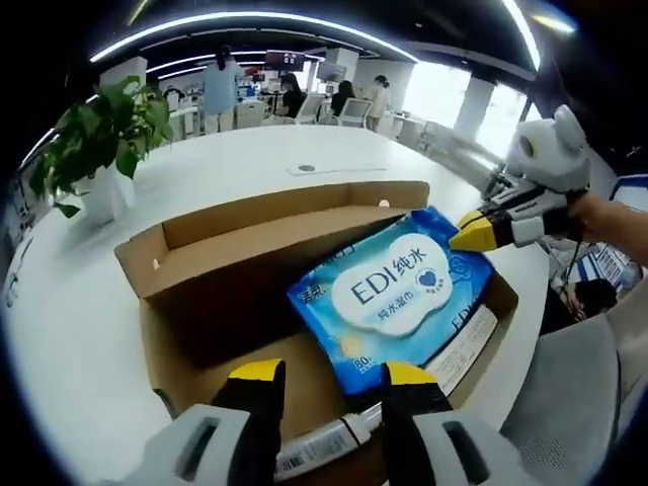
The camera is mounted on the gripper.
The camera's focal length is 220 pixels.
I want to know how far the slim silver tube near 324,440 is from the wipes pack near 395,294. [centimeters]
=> 12.4 centimetres.
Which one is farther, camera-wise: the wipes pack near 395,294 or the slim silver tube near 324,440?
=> The wipes pack.
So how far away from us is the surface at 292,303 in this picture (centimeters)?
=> 16.4 centimetres.
